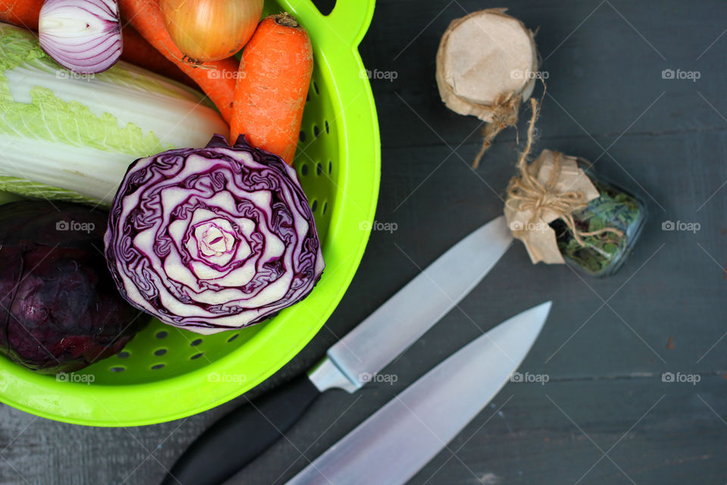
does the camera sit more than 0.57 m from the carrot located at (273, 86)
no
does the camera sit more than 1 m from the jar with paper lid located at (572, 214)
no
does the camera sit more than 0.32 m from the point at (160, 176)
yes
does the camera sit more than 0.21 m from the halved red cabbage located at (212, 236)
yes
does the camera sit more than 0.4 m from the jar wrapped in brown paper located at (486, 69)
yes
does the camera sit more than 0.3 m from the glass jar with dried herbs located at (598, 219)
yes
